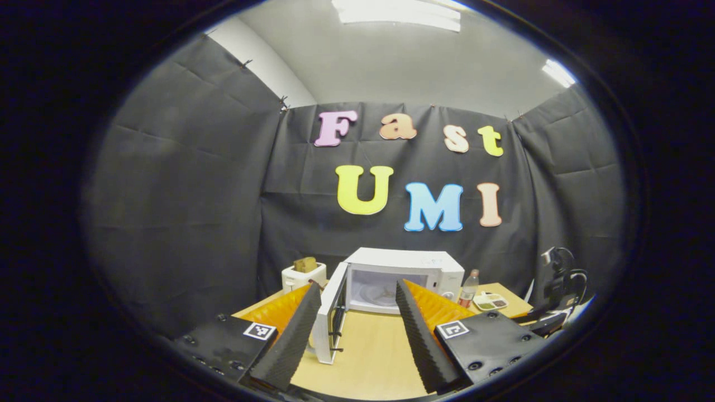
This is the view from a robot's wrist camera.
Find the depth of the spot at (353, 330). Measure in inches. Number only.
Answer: 19.4
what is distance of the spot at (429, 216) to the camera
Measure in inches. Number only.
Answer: 40.0
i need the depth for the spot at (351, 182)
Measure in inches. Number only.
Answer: 43.5
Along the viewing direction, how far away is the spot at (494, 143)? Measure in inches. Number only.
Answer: 39.6
